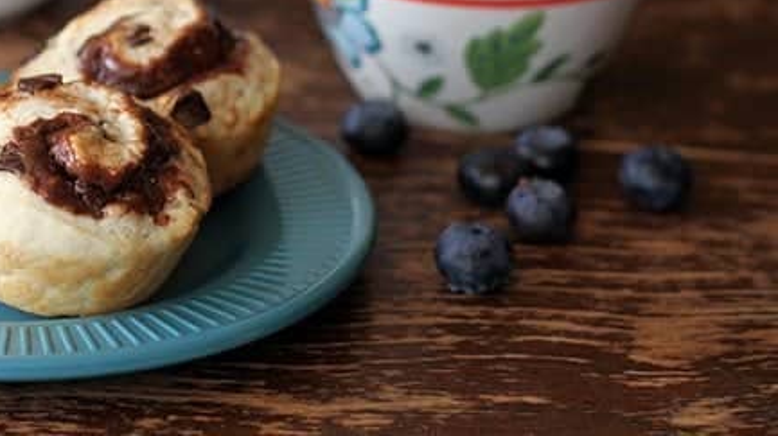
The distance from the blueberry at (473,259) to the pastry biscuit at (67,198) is four inches.
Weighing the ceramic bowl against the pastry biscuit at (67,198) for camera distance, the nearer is the pastry biscuit.
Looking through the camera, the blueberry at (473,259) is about twenty-five inches away.
